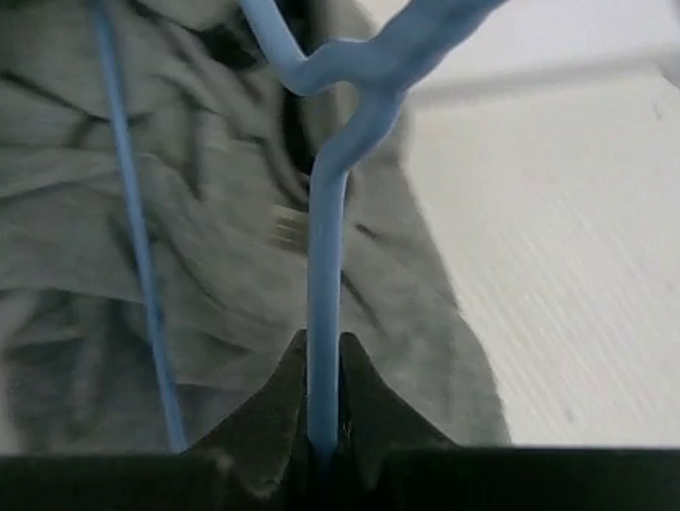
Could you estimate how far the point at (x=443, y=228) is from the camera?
roughly 22.1 cm
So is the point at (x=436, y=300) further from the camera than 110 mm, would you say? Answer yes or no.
yes
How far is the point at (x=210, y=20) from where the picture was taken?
roughly 16.5 cm
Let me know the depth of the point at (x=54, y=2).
roughly 16.5 cm
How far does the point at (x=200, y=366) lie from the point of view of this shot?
roughly 16.7 cm
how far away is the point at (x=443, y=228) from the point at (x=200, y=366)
roughly 9.8 cm
